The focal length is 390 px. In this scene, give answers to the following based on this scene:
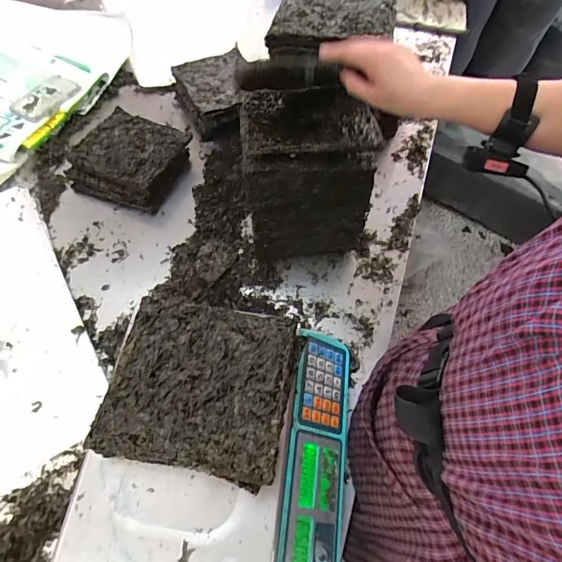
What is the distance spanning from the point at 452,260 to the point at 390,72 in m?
1.347

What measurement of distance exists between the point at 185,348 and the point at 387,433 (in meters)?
0.254

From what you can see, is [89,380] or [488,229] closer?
[89,380]

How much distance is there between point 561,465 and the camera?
0.762 ft

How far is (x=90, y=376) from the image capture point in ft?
2.167

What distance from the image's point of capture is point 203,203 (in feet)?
2.765

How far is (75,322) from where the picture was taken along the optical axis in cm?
70.0

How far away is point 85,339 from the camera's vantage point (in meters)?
0.692

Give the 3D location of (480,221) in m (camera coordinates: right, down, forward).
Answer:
(0.884, -0.267, 1.759)

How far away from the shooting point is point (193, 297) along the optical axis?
73.7cm

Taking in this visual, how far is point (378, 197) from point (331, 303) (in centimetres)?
29.3

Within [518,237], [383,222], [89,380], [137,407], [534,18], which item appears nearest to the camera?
[137,407]

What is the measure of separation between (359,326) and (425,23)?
108.2 centimetres

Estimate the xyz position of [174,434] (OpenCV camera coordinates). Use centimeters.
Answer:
(-11.3, 16.2, 42.1)

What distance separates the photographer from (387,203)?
34.57 inches

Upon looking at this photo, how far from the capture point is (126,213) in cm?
83.4

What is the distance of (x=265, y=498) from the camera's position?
17.93 inches

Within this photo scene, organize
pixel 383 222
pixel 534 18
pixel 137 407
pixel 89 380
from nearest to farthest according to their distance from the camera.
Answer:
pixel 137 407 < pixel 89 380 < pixel 383 222 < pixel 534 18

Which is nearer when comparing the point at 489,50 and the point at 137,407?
the point at 137,407

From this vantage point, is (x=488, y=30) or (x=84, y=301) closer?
(x=84, y=301)

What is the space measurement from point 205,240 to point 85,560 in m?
0.534

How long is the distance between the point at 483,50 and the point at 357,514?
5.350 feet

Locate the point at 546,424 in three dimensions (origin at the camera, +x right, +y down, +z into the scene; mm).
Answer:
(164, 89, 251)
